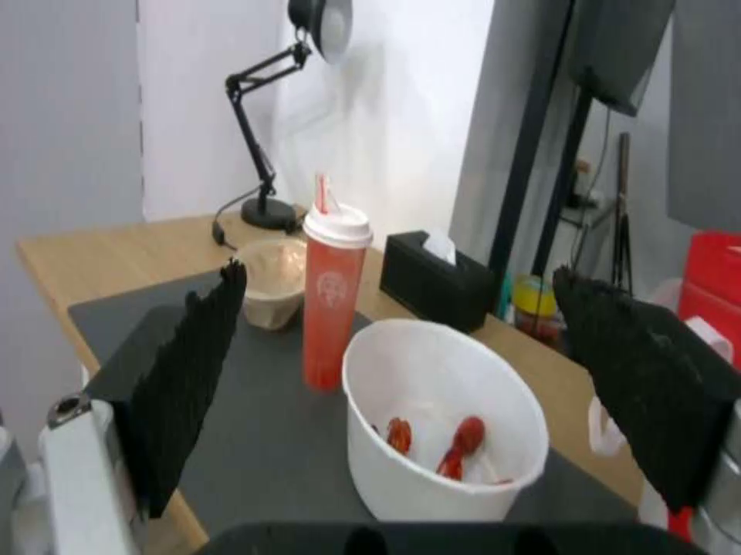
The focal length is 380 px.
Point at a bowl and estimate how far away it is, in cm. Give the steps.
Location: (274, 263)
Edge pixels: (269, 239), (277, 328)
Size in pixels = √((277 − 269)² + (328 − 239)²) = 89 px
Physical size ≈ 15.5 cm
Depth = focal length × physical size ÷ size in pixels = 380 × 15.5 ÷ 89 = 66.2 cm
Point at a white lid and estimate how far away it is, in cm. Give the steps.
Location: (346, 228)
Edge pixels: (306, 214), (372, 236)
Size in pixels = √((372 − 306)² + (236 − 214)²) = 70 px
Physical size ≈ 8.7 cm
Depth = focal length × physical size ÷ size in pixels = 380 × 8.7 ÷ 70 = 47.2 cm
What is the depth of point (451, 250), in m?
0.791
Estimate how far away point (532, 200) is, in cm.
128.3
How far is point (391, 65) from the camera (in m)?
0.958
